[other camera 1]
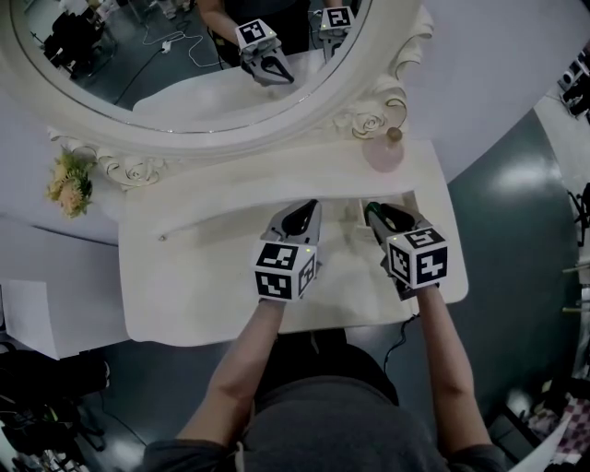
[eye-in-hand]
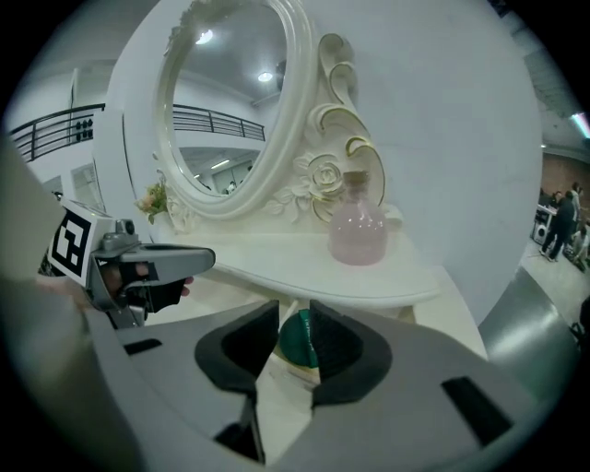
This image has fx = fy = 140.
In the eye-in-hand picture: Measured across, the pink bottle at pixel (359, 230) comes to 6.2 cm.
